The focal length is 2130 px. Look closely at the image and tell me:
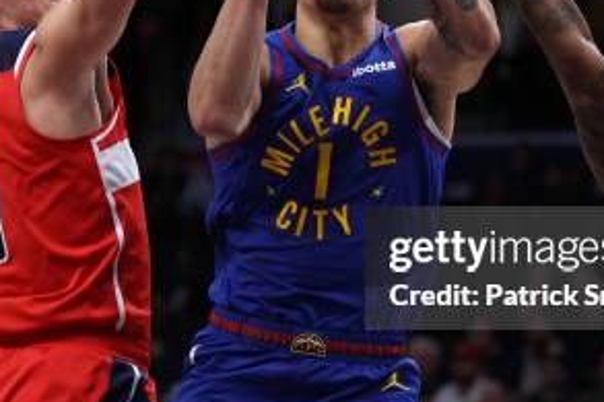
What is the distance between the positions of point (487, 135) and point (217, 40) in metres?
14.2

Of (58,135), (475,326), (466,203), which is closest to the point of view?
(58,135)

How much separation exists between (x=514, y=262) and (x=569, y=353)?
7.97 feet

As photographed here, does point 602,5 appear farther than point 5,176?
Yes

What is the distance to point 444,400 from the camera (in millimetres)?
14064

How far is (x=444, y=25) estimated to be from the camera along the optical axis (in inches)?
239

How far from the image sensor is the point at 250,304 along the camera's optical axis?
6.14 metres

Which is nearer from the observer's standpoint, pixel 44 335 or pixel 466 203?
pixel 44 335

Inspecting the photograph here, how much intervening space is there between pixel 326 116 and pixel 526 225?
9468mm

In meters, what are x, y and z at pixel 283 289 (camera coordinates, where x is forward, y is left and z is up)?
(6.09, 0.05, -0.25)

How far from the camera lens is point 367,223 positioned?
6.13m

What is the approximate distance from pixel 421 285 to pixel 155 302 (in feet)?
36.0

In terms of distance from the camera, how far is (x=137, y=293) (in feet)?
19.0

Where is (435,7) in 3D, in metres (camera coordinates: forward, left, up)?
(6.07, -0.38, 0.55)

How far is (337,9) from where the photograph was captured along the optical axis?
245 inches

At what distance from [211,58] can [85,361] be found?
3.11 ft

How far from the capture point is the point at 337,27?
630 centimetres

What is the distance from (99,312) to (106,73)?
0.64m

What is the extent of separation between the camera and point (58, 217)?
566 centimetres

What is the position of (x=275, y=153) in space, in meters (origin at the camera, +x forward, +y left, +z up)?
(6.13, 0.08, 0.14)

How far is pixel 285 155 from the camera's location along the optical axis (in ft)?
20.1

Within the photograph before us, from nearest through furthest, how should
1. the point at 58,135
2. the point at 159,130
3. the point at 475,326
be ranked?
the point at 58,135 → the point at 475,326 → the point at 159,130

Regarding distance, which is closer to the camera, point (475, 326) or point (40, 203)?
point (40, 203)
